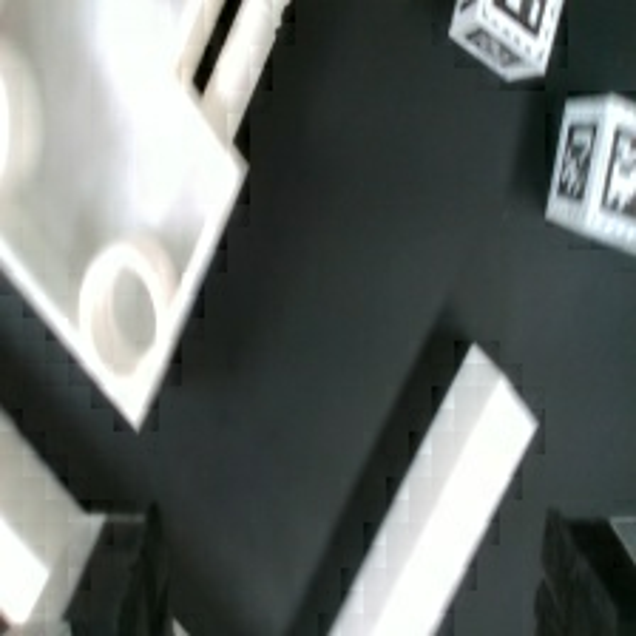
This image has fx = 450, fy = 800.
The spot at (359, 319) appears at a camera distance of 0.21 m.
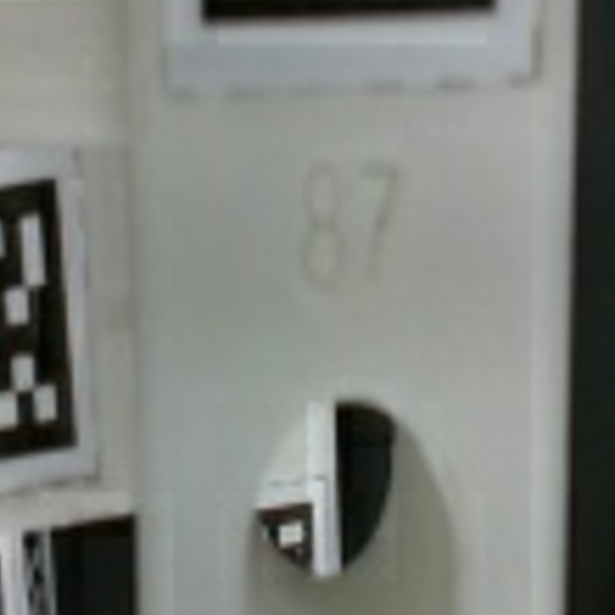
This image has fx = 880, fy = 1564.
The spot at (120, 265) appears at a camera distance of 0.12 m.
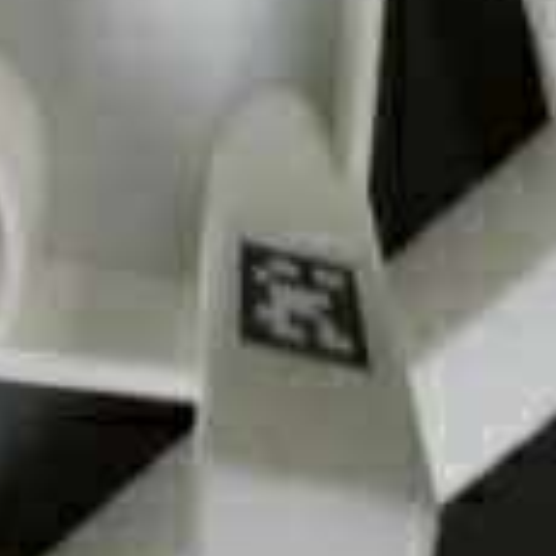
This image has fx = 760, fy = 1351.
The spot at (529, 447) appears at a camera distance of 0.21 m.
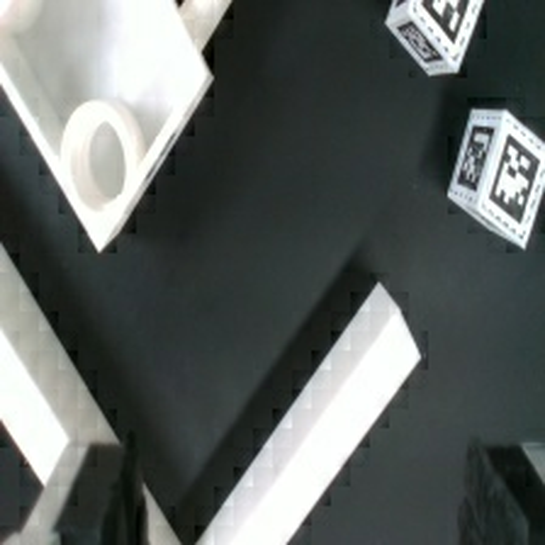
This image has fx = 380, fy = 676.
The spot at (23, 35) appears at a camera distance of 0.19 m.
